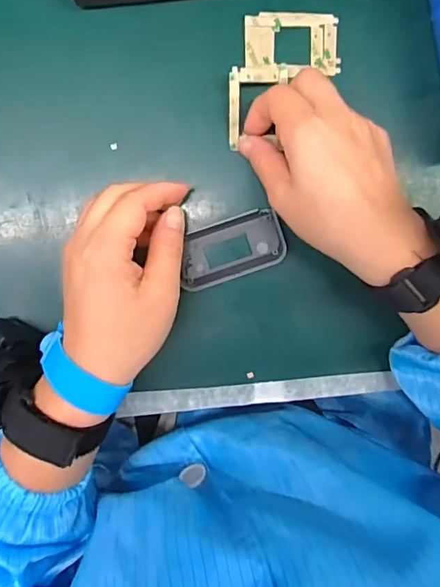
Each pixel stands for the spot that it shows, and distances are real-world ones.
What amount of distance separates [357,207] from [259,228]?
8.3cm

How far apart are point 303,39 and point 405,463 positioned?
297 mm

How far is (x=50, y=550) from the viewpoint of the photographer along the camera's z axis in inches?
11.72

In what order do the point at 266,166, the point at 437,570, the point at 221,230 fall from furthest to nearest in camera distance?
the point at 221,230 → the point at 266,166 → the point at 437,570

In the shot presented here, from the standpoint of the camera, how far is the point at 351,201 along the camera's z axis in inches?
10.33

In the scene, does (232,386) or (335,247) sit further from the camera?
(232,386)

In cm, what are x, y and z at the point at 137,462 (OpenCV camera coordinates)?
(-5.9, 12.1, 37.3)

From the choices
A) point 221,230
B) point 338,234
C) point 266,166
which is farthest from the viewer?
point 221,230

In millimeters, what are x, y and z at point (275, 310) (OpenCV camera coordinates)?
(38, 11, 340)

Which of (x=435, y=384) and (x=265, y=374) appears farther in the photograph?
(x=265, y=374)

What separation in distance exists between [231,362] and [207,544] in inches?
4.64

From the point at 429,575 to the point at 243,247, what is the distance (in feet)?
0.664

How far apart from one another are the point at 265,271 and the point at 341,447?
12.8 centimetres

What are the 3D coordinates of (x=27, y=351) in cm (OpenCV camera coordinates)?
(-11.9, 3.5, 31.5)

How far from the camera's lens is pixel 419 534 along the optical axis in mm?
245

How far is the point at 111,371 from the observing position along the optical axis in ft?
0.926

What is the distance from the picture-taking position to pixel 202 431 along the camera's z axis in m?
0.373

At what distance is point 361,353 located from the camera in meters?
0.340

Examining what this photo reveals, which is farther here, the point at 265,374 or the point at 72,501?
the point at 265,374

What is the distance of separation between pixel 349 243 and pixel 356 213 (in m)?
0.017

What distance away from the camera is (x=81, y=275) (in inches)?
10.94

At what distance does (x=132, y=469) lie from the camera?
1.209 feet

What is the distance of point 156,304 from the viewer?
0.940ft
